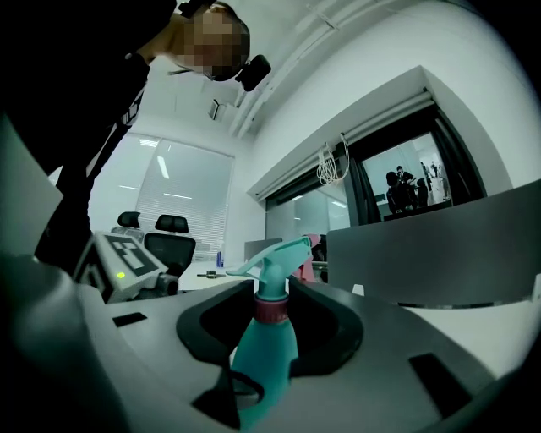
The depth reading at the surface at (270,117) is 5 ft.
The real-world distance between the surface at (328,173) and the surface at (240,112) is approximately 5 ft.
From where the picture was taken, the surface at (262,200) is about 7 ft away.
